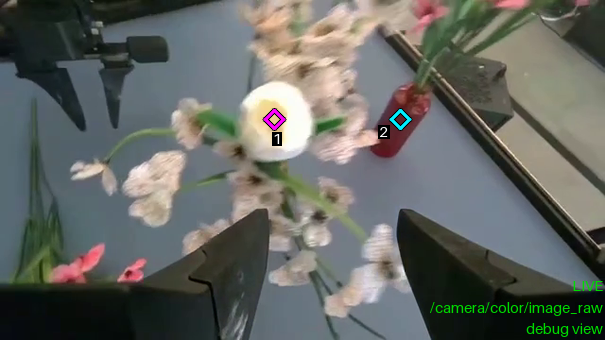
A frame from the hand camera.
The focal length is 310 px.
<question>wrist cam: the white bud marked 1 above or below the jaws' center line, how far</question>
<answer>Up: 3.2 cm</answer>
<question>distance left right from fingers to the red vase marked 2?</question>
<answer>Right: 11.6 cm</answer>
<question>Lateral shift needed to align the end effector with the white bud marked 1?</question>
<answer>Left: 2.3 cm</answer>
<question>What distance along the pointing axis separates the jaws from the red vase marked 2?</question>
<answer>31.6 cm</answer>
